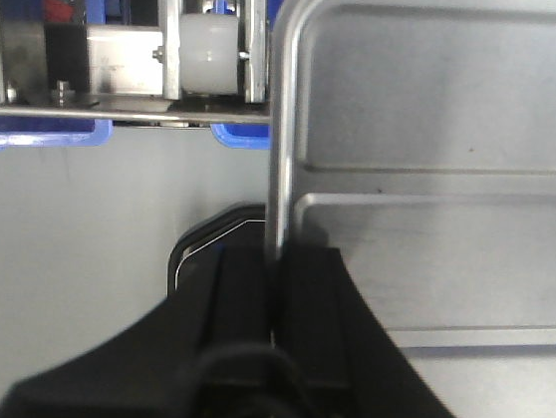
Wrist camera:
From the camera, how far is the spot at column 434, row 125 (meters)? A rough figure will do. Leave out the unit.
Answer:
0.12
Is the spot at column 422, row 383 more than 0.13 m from where the picture was taken? Return a boolean.
Answer:
false
Seen from the camera, which is farther off, the grey floor seen at column 67, row 216 or the spot at column 468, row 233?
Answer:
grey floor seen at column 67, row 216
How far away from the viewer does the spot at column 548, row 141 sit (meters)? A rough figure will do. Leave out the unit.
Answer:
0.13
